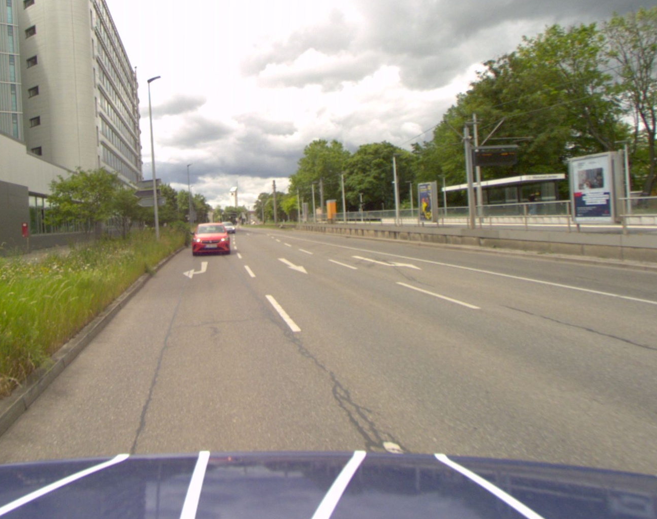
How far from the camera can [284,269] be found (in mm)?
16053

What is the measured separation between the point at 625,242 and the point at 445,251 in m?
7.77

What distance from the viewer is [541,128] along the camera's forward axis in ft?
131

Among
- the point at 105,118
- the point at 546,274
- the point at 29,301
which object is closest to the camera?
the point at 29,301

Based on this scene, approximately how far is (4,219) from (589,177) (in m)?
21.6

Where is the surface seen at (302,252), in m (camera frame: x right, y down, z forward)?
(-1.51, -0.33, 23.43)

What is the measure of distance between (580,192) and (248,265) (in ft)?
34.0

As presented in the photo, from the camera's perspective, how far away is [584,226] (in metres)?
15.1

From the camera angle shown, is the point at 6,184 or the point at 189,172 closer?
the point at 6,184

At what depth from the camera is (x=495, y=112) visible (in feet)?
127

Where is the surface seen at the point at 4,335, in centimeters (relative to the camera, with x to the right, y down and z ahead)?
(-294, 73, 365)

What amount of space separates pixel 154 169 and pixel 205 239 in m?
4.27

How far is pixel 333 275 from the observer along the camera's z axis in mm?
14402

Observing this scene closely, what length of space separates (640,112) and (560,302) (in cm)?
4391

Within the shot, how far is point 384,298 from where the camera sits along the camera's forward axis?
1051 cm

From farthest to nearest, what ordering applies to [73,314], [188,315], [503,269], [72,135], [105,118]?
[105,118], [72,135], [503,269], [188,315], [73,314]

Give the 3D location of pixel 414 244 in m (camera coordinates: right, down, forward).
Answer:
(3.85, -0.79, 25.16)

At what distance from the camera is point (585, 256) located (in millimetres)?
15013

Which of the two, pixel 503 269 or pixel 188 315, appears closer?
pixel 188 315

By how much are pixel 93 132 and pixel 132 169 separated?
27904 millimetres

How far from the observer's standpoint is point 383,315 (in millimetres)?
8669

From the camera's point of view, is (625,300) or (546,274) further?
(546,274)

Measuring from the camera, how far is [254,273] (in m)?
14.8
